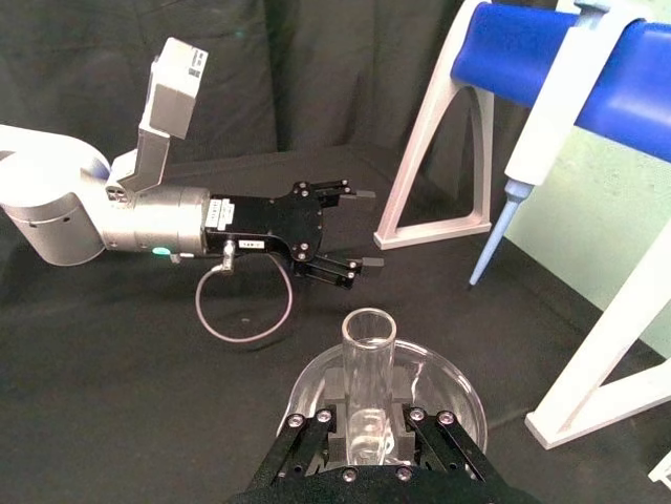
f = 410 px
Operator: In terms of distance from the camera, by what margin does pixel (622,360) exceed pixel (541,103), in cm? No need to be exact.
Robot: 11 cm behind.
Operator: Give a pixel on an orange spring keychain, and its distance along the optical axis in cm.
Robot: I don't see an orange spring keychain.
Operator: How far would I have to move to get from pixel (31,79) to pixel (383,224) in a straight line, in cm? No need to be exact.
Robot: approx 55 cm
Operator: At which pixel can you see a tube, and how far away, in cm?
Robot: (368,351), 14 cm
